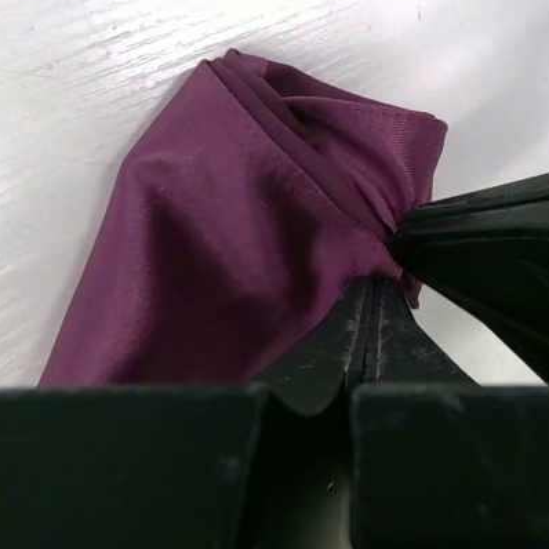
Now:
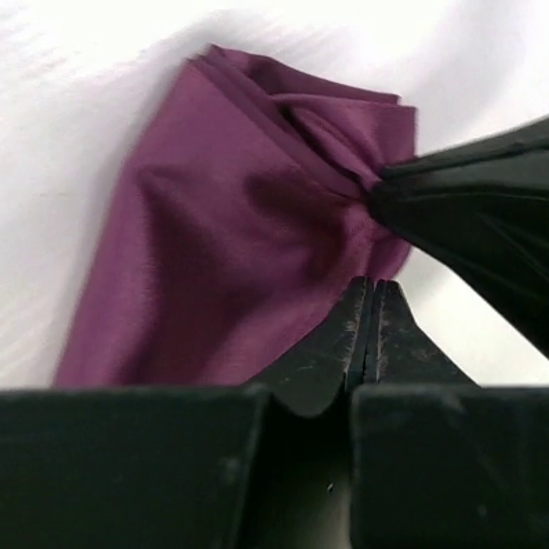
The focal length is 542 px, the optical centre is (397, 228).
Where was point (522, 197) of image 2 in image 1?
moved
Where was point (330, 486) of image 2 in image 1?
on the gripper
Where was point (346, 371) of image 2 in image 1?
on the gripper
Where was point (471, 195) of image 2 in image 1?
moved
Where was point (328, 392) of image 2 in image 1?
on the gripper
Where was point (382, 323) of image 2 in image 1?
on the gripper
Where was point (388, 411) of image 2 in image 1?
on the gripper
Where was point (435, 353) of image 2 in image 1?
on the gripper
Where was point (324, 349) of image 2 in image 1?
on the gripper
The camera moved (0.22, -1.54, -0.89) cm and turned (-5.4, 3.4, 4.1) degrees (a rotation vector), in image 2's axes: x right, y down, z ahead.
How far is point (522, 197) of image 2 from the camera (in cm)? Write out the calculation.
In image 1: it moved, so can't triangulate
Depth ~ 11.7 cm
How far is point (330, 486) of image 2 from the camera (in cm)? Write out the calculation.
In image 1: it moves with the camera, so can't triangulate
Depth ~ 5.6 cm
